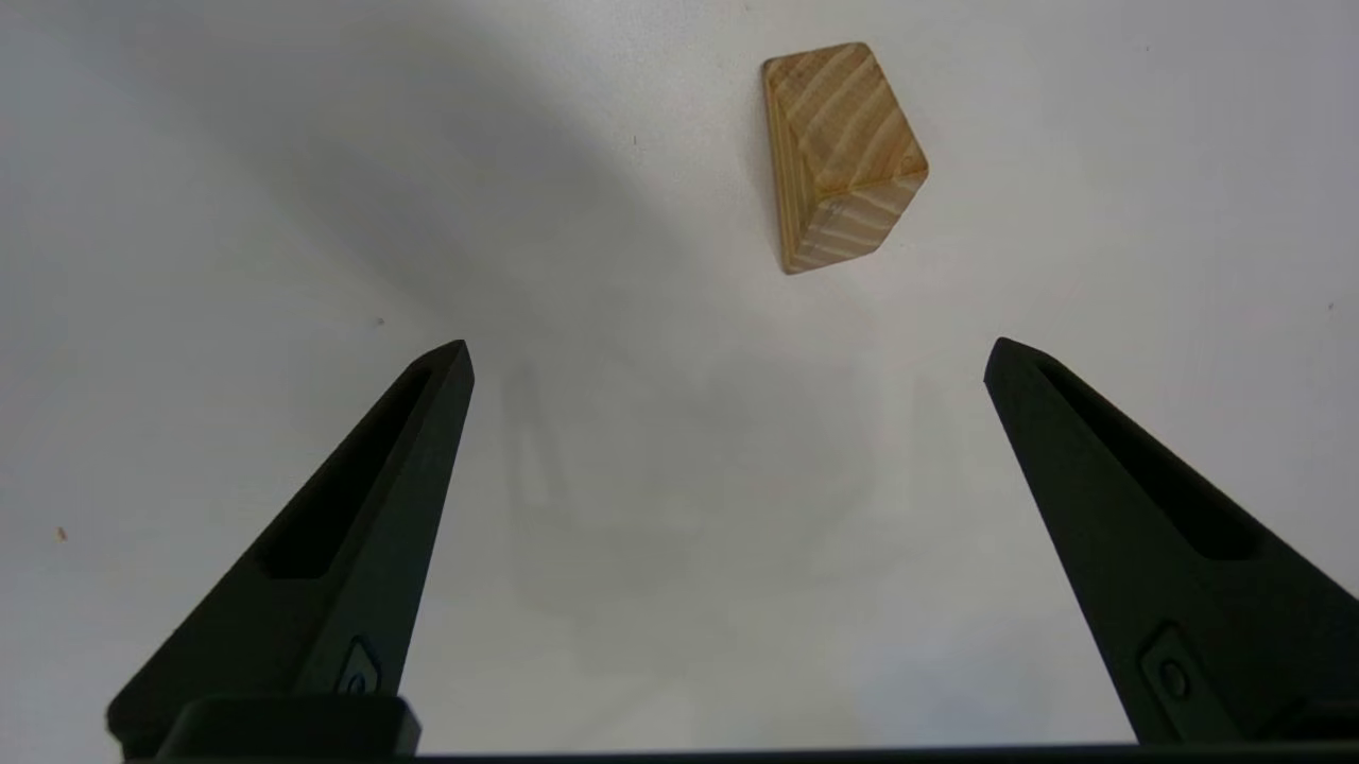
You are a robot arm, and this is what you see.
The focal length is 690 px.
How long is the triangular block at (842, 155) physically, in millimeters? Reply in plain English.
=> Based on the photo, the length of the triangular block at (842, 155) is estimated at 47 millimeters.
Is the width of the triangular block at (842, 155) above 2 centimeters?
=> Yep.
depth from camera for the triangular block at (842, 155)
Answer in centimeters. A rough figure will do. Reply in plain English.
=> The z-distance from the camera to the triangular block at (842, 155) is 14 centimeters.
